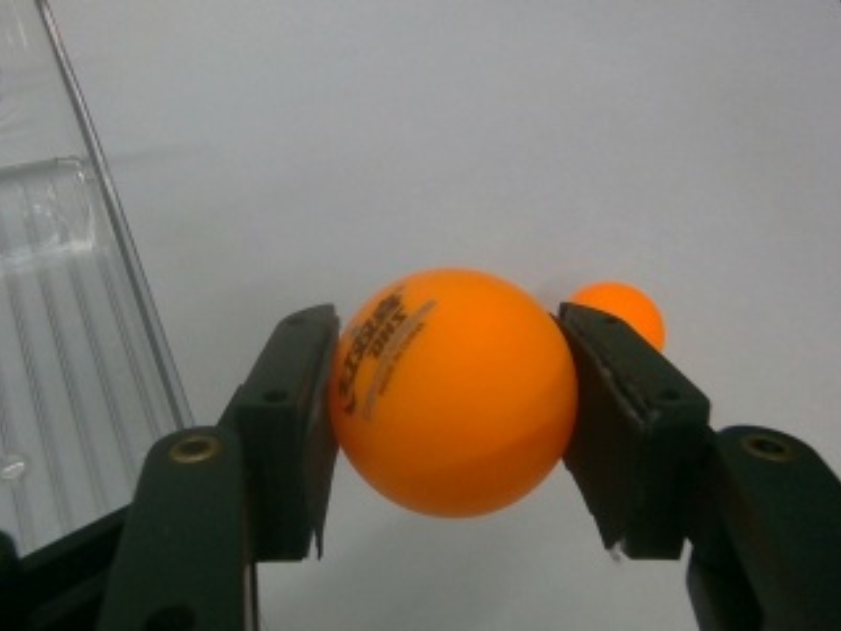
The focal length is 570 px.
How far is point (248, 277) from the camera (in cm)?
22.3
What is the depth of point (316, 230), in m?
0.241
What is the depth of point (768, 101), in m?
0.365
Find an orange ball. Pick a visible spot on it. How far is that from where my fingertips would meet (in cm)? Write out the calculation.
Where the fingertips would meet: pixel (440, 353), depth ≈ 11.4 cm
Orange ball: pixel (455, 374), depth ≈ 7.7 cm
Forward = object depth - fingertip depth = 7.7 - 11.4 = -3.7 cm
Right of the fingertips ≈ -0.1 cm
Down from the fingertips ≈ 0.0 cm
Straight-line distance = √(forward² + right² + down²) = √((-3.7)² + (-0.1)² + 0.0²) = 3.7 cm
